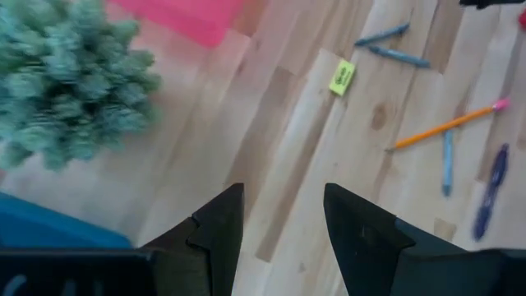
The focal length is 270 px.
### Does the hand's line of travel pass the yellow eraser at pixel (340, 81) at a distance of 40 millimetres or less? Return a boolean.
False

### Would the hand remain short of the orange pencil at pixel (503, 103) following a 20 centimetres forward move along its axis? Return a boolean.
True

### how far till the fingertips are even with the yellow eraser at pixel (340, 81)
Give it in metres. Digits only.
0.26

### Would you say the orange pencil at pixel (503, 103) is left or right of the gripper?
right

